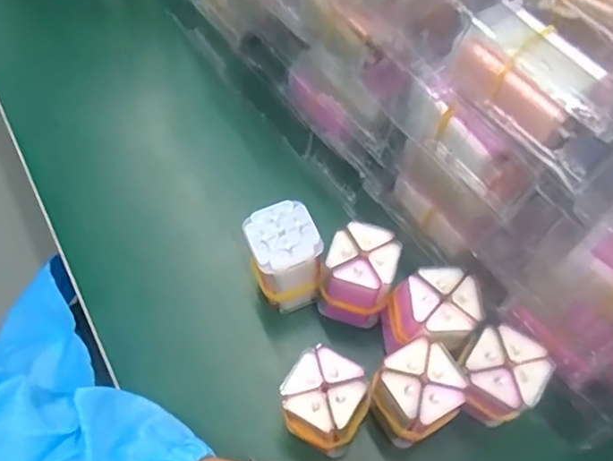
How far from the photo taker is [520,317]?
300mm

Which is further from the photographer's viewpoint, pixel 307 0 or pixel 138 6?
pixel 138 6

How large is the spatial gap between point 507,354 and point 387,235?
79 millimetres

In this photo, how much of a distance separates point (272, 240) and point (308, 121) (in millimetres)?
101

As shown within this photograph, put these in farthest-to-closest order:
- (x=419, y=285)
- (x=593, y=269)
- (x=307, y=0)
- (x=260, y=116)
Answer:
(x=260, y=116)
(x=307, y=0)
(x=419, y=285)
(x=593, y=269)

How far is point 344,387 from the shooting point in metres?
0.262

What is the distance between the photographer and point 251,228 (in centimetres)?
30.0

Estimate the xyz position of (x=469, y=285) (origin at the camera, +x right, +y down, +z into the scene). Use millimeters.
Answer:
(78, 27, 288)

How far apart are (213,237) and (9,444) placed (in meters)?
0.160

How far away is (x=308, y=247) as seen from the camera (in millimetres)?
295

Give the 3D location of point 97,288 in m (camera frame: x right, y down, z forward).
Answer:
(-0.122, 0.034, 0.346)

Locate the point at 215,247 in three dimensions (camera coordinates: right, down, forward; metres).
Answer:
(-0.055, 0.010, 0.359)

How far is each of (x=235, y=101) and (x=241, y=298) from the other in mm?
145

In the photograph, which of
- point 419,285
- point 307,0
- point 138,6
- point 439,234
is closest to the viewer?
point 419,285

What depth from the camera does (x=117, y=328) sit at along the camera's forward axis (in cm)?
33.5

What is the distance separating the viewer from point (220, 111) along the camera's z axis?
41.1cm

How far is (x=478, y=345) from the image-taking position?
273 millimetres

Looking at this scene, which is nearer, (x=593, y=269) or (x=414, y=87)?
(x=593, y=269)

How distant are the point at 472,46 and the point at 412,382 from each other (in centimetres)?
14.6

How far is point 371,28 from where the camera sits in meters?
0.303

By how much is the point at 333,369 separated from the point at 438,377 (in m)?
0.046

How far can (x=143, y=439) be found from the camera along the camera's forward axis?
0.259m

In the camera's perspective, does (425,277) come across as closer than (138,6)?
Yes
